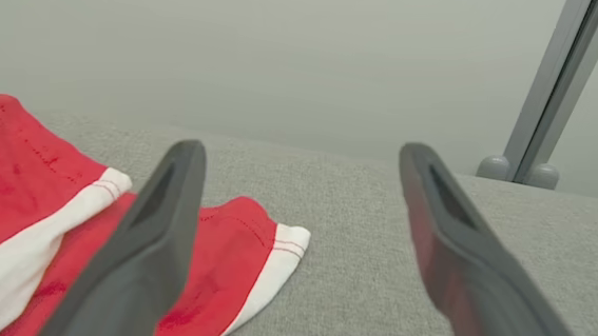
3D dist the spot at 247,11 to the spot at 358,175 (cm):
33
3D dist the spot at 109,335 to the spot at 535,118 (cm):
71
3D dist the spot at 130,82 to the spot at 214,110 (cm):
12
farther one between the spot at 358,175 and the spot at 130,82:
spot at 130,82
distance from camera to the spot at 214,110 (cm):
72
